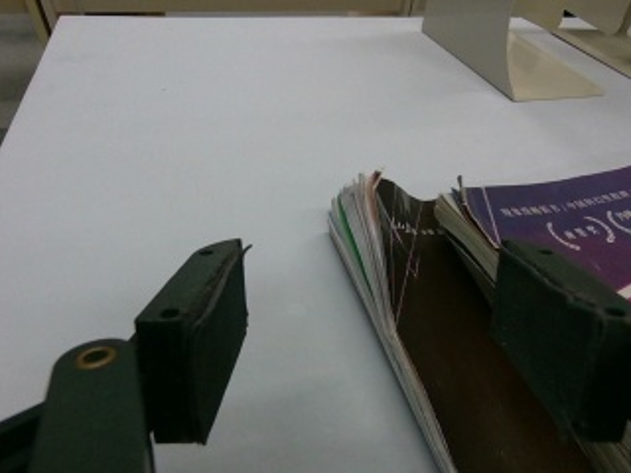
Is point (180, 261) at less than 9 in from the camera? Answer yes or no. yes
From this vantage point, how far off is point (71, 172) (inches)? 7.8 in
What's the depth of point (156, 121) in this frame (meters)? 0.233 m
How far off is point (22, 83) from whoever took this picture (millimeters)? 1583 mm
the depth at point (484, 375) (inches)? 4.9 in
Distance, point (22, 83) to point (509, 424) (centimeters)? 193.4 cm
